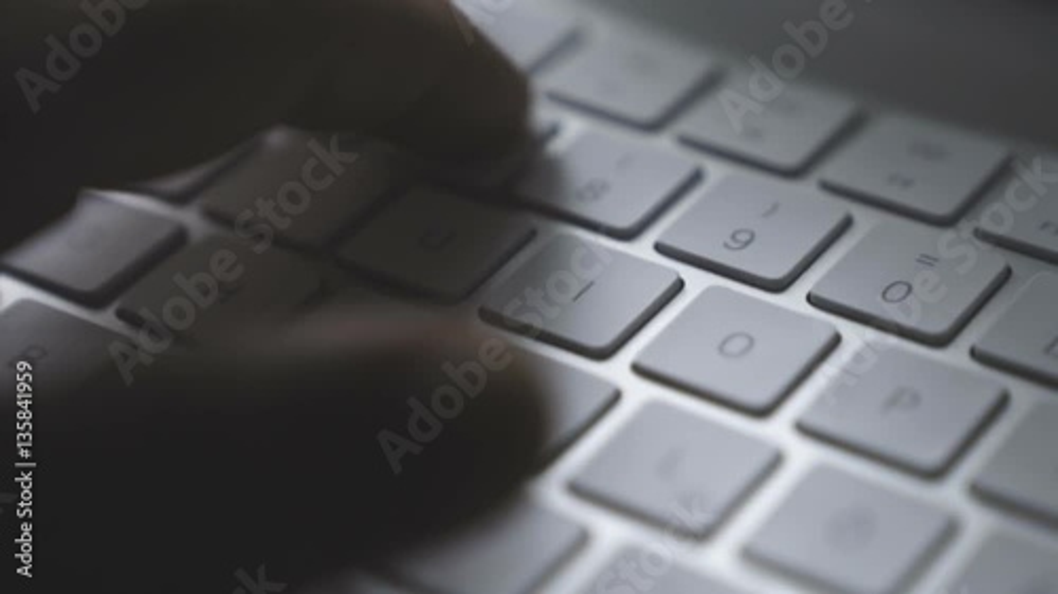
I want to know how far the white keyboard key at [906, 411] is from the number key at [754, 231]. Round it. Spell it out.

Three centimetres.

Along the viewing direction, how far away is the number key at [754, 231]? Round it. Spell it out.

Twenty-four centimetres.

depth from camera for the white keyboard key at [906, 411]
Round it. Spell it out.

Twenty-two centimetres.

